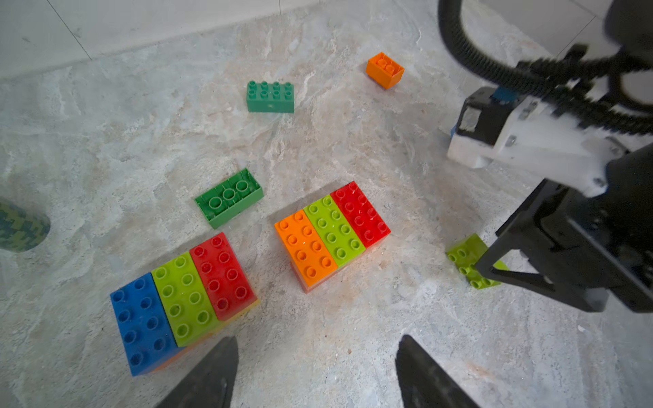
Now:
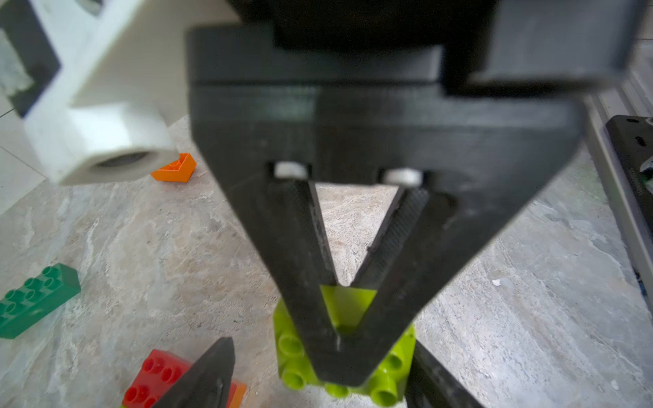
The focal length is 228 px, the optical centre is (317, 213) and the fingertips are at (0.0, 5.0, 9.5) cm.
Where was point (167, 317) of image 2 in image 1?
[343, 170]
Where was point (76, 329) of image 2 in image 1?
[286, 134]
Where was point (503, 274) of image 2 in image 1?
[590, 329]
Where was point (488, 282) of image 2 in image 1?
[575, 324]
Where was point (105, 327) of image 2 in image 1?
[303, 146]
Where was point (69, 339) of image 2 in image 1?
[281, 137]
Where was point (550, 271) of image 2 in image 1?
[629, 356]
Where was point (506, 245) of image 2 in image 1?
[608, 317]
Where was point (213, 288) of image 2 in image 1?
[377, 176]
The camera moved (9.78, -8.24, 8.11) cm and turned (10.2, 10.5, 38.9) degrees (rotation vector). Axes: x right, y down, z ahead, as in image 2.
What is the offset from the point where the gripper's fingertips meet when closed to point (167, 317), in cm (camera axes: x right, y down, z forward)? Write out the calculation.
In image 1: (343, 170)
Lens distortion: small
With the camera's turn undone = (343, 170) rotated by (-10.2, -10.5, -38.9) degrees = (285, 215)
Shift in x = 285 - 167 = 118 px
Pixels from centre = 285 - 317 = -32 px
Depth = (focal length * move right - pixels from centre * move ahead) / shift = (228 * 9.78 - (-32) * 8.11) / 118 = (2229.84 - (-259.52)) / 118 = 2489.36 / 118 = 21.1 cm
Right of the camera: about -13.8 cm
Down from the camera: about 9.0 cm
From the fingertips = (right, down, depth) - fingertips = (-13.8, 9.0, 21.1) - (0.0, 5.0, 9.5) = (-13.8, 4.0, 11.6) cm
Between the fingers? no
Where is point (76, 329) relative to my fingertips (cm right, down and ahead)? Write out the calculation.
In image 1: (286, 134)
Lens distortion: small
With the camera's turn undone = (286, 134) rotated by (-10.2, -10.5, -38.9) degrees = (215, 222)
Shift in x = 215 - 76 = 139 px
Pixels from centre = 215 - 317 = -102 px
Depth = (focal length * move right - pixels from centre * move ahead) / shift = (228 * 9.78 - (-102) * 8.11) / 139 = (2229.84 - (-827.22)) / 139 = 3057.06 / 139 = 22.0 cm
Right of the camera: about -23.4 cm
Down from the camera: about 10.5 cm
From the fingertips = (right, down, depth) - fingertips = (-23.4, 10.5, 22.0) - (0.0, 5.0, 9.5) = (-23.4, 5.5, 12.5) cm
Between the fingers? no
